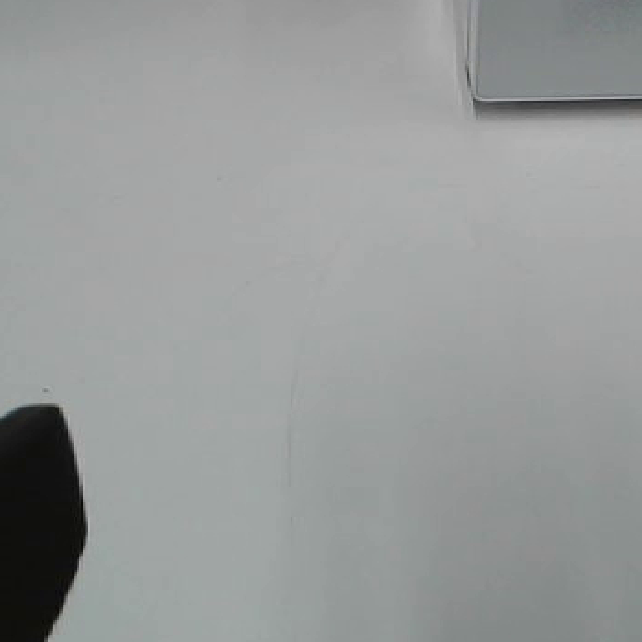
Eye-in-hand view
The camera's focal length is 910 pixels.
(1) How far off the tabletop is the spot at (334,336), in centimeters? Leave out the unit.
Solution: 0.0
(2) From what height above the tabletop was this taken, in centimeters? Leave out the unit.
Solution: 34.9
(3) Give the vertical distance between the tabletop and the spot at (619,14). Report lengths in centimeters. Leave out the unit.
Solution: 6.9
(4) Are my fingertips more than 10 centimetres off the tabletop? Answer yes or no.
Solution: yes
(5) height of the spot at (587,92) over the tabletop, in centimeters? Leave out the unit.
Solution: 1.6
